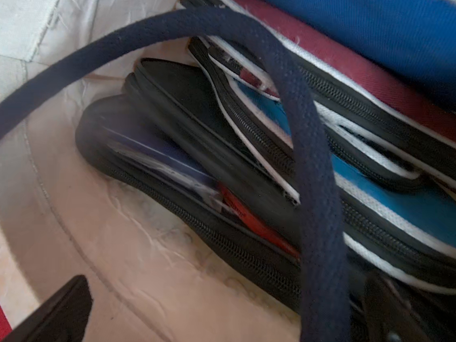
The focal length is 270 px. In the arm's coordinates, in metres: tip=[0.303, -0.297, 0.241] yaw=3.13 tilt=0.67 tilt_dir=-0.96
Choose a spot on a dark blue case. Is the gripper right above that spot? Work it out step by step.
Dark blue case: at (365, 20)
Going straight down, the gripper lands at: (265, 240)
Error right in the image ≈ 0.048 m
Error up in the image ≈ 0.093 m
Image right, in the arm's axes = (cos(yaw), sin(yaw)) = (cos(3.13), sin(3.13)) = (-1.000, 0.012)
Image up, in the arm's axes = (-sin(yaw), cos(yaw)) = (-0.012, -1.000)
Move = error right × image right + error up × image up = 0.048 × (-1.000, 0.012) + 0.093 × (-0.012, -1.000) = (-0.049, -0.092) m
Goal = tip + move = (0.303, -0.297) + (-0.049, -0.092) = (0.254, -0.389) m
Length of the move = √((-0.049)² + (-0.092)²) = 0.104 m
Lined up (within 0.02 m)? 0.104 ≥ 0.02, so no
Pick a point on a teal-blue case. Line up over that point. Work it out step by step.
Teal-blue case: at (419, 222)
Going straight down, the gripper lands at: (265, 240)
Error right in the image ≈ 0.069 m
Error up in the image ≈ 0.015 m
Image right, in the arm's axes = (cos(yaw), sin(yaw)) = (cos(3.13), sin(3.13)) = (-1.000, 0.012)
Image up, in the arm's axes = (-sin(yaw), cos(yaw)) = (-0.012, -1.000)
Move = error right × image right + error up × image up = 0.069 × (-1.000, 0.012) + 0.015 × (-0.012, -1.000) = (-0.069, -0.014) m
Goal = tip + move = (0.303, -0.297) + (-0.069, -0.014) = (0.234, -0.311) m
Length of the move = √((-0.069)² + (-0.014)²) = 0.070 m
Lined up already (within 0.02 m)? 0.070 ≥ 0.02, so no
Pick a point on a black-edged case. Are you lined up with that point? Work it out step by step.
Black-edged case: at (188, 97)
Going straight down, the gripper lands at: (265, 240)
Error right in the image ≈ -0.053 m
Error up in the image ≈ 0.076 m
Image right, in the arm's axes = (cos(yaw), sin(yaw)) = (cos(3.13), sin(3.13)) = (-1.000, 0.012)
Image up, in the arm's axes = (-sin(yaw), cos(yaw)) = (-0.012, -1.000)
Move = error right × image right + error up × image up = -0.053 × (-1.000, 0.012) + 0.076 × (-0.012, -1.000) = (0.052, -0.077) m
Goal = tip + move = (0.303, -0.297) + (0.052, -0.077) = (0.355, -0.374) m
Length of the move = √(0.052² + (-0.077)²) = 0.093 m
Lined up (within 0.02 m)? 0.093 ≥ 0.02, so no
